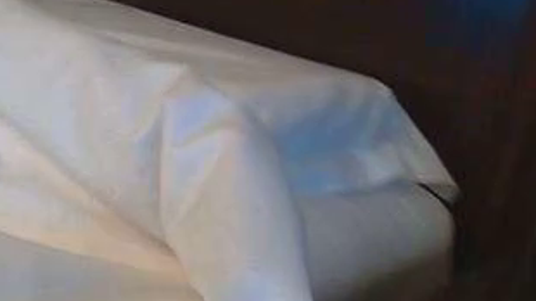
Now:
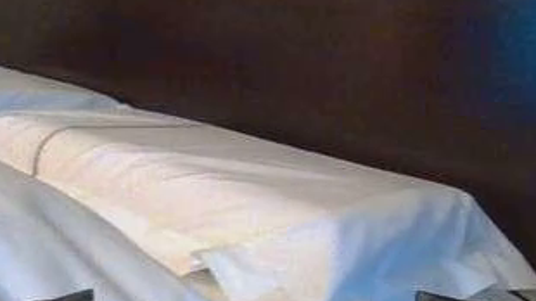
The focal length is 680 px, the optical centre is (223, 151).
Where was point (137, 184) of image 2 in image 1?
[44, 58]
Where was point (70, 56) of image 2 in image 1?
out of view
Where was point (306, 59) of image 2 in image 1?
out of view
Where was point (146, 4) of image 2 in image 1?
out of view
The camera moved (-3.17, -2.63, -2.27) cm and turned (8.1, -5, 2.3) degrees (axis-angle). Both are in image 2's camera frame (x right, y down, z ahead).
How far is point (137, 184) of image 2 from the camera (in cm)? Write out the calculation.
In image 1: (44, 58)
Lens distortion: small
Without the rotation = (44, 58) rotated by (-8.1, 5, -2.3) degrees = (106, 161)
Shift in x = 106 − 137 = -31 px
Pixels from centre = 106 − 223 = -117 px
Depth = (focal length × move right − pixels from centre × move ahead) / shift = (680 × (-3.17) − (-117) × (-2.27)) / (-31) = (-2155.6 − 265.59) / (-31) = -2421.19 / (-31) = 78.1 cm
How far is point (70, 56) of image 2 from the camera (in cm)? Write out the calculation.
In image 1: out of view, so can't triangulate
Depth ≈ 166.1 cm
